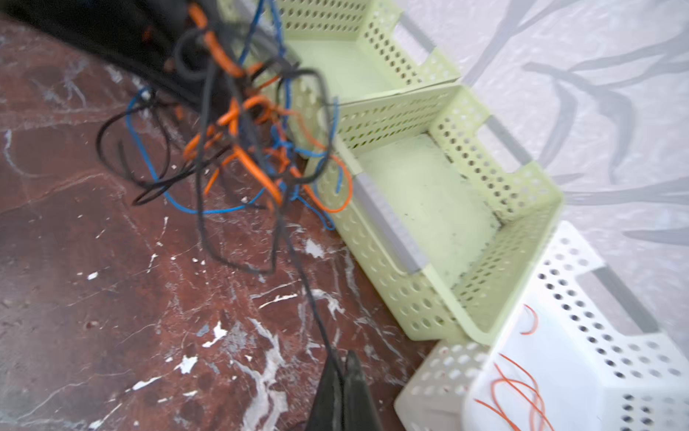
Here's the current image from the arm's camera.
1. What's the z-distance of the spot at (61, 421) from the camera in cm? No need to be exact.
13 cm
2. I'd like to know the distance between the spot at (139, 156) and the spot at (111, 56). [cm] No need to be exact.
15 cm
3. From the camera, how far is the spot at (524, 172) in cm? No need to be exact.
36 cm
